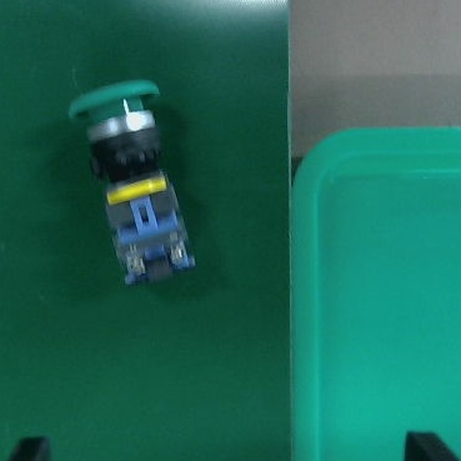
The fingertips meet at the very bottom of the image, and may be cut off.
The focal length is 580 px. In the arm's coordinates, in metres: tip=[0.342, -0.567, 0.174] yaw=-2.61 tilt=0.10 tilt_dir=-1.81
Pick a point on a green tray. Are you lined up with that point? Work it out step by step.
Green tray: at (435, 235)
Spot straight below the gripper: (193, 361)
Offset right in the image ≈ 0.150 m
Offset up in the image ≈ 0.053 m
Image right, in the arm's axes = (cos(yaw), sin(yaw)) = (cos(-2.61), sin(-2.61)) = (-0.862, -0.507)
Image up, in the arm's axes = (-sin(yaw), cos(yaw)) = (0.507, -0.862)
Move = offset right * image right + offset up * image up = 0.150 * (-0.862, -0.507) + 0.053 * (0.507, -0.862) = (-0.102, -0.122) m
Goal = tip + move = (0.342, -0.567) + (-0.102, -0.122) = (0.240, -0.689) m
Length of the move = sqrt((-0.102)^2 + (-0.122)^2) = 0.159 m
Lined up (within 0.02 m)? 0.159 >= 0.02, so no
